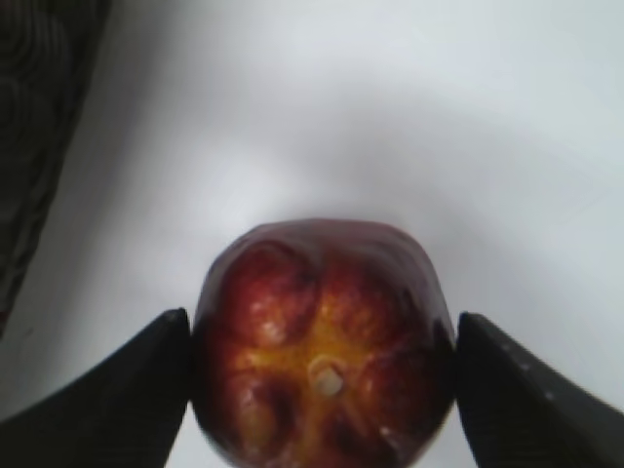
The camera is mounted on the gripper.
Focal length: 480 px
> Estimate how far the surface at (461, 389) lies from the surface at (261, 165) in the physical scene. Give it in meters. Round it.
0.10 m.
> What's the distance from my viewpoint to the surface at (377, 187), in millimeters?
177 mm.
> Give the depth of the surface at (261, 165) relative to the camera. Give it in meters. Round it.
0.17 m.
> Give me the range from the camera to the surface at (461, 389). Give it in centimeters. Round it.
11 cm.
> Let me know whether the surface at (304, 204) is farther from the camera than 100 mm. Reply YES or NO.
YES.
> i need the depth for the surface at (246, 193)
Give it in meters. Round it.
0.17 m.
